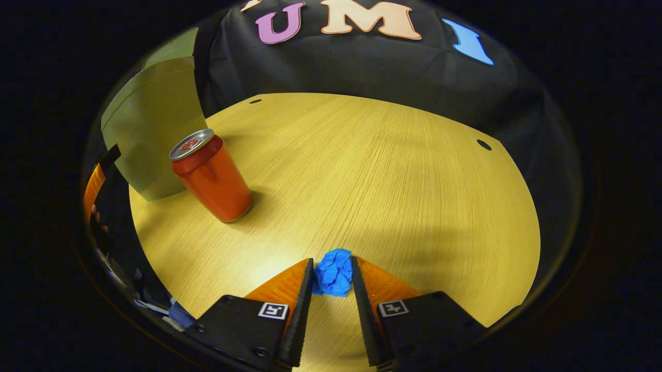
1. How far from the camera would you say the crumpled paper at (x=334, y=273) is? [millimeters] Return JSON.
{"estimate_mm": 127}
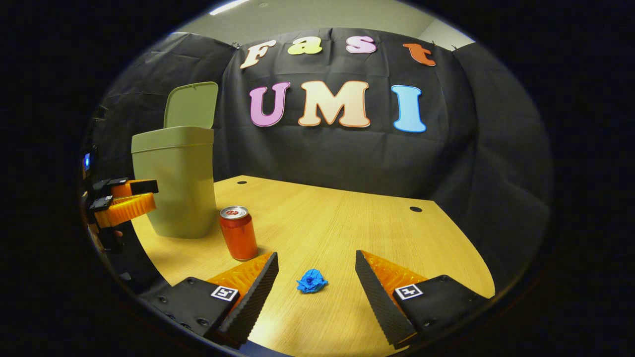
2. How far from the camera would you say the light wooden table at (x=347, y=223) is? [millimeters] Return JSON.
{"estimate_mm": 441}
